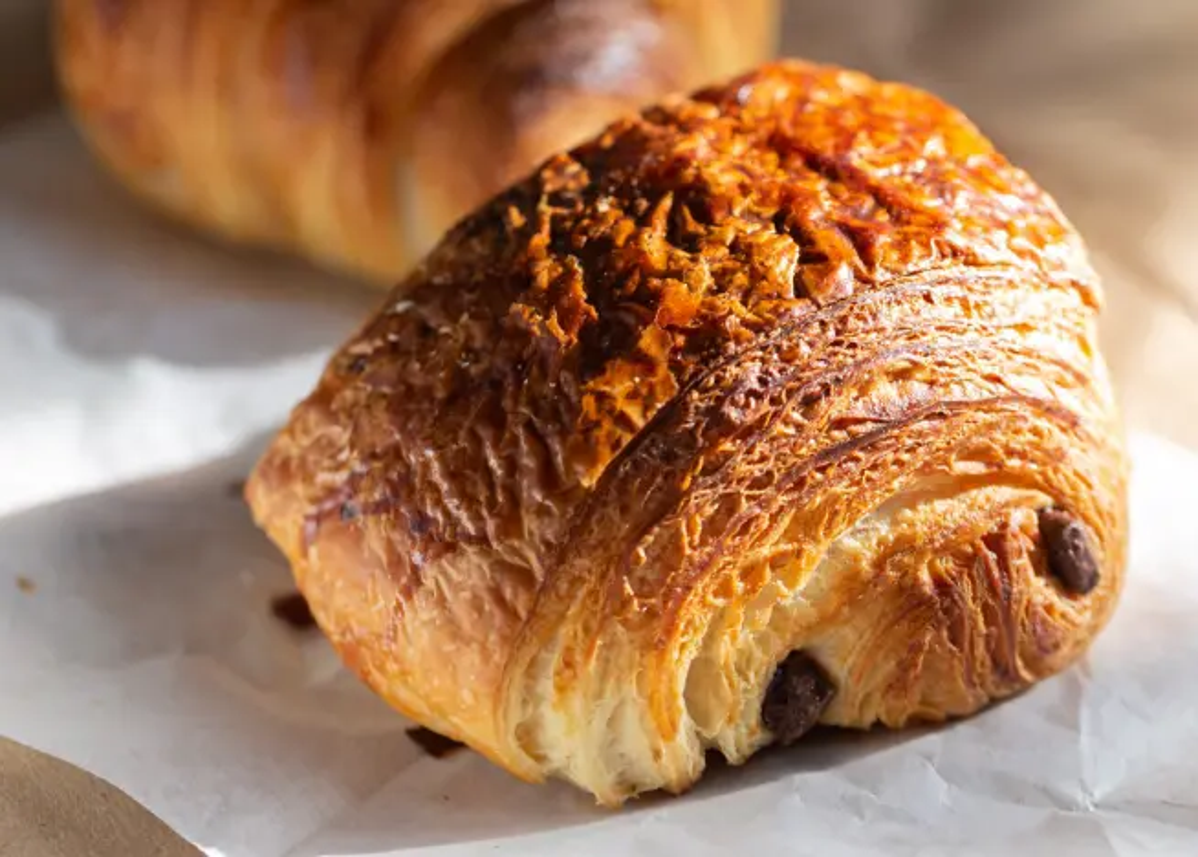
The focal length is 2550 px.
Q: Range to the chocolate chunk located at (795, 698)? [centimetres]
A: ~28.7cm
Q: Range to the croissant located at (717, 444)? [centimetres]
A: ~27.3cm
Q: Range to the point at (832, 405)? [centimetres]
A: ~27.6cm
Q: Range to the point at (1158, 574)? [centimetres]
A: ~32.0cm
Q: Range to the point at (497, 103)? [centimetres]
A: ~37.6cm
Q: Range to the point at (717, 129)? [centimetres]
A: ~30.5cm
